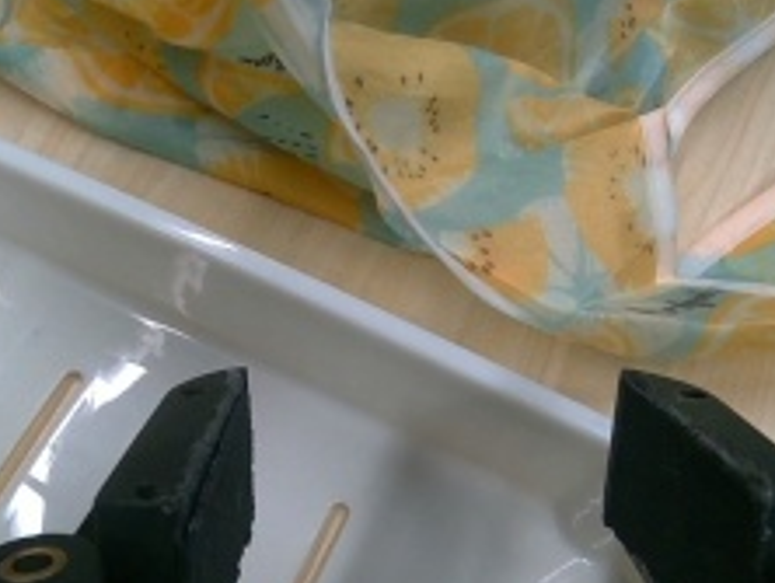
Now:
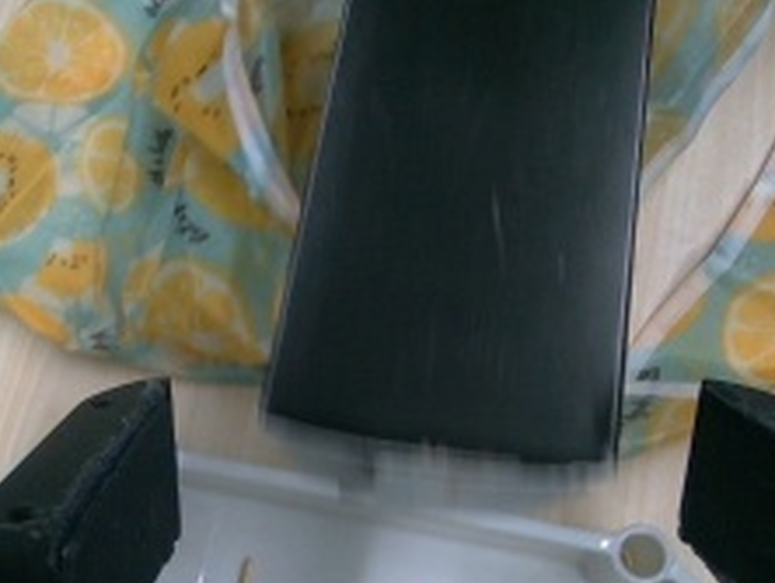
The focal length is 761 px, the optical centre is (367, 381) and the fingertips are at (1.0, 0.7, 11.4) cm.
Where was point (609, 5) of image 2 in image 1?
out of view
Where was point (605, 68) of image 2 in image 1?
out of view
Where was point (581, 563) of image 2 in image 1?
[559, 504]
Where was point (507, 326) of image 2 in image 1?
out of view
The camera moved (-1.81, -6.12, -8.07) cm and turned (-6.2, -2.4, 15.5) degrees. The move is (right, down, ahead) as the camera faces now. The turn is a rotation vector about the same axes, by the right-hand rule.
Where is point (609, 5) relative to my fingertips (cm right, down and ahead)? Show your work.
In image 1: out of view, so can't triangulate
Estimated depth: about 14.9 cm
Right of the camera = (x - centre x) * depth / focal length = (609 - 367) * 14.9 / 761 = 4.7 cm
Down from the camera = (y - centre y) * depth / focal length = (5 - 381) * 14.9 / 761 = -7.4 cm
From the fingertips = (right, down, depth) - fingertips = (4.7, -7.4, 14.9) - (1.0, 0.7, 11.4) = (3.7, -8.1, 3.5) cm
Is that point where the fingertips would close? no
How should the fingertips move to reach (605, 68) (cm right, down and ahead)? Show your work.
In image 1: out of view, so can't triangulate
Estimated depth: about 14.6 cm
Right of the camera = (x - centre x) * depth / focal length = (605 - 367) * 14.6 / 761 = 4.6 cm
Down from the camera = (y - centre y) * depth / focal length = (68 - 381) * 14.6 / 761 = -6.0 cm
From the fingertips = (right, down, depth) - fingertips = (4.6, -6.0, 14.6) - (1.0, 0.7, 11.4) = (3.6, -6.7, 3.2) cm
Is that point where the fingertips would close? no
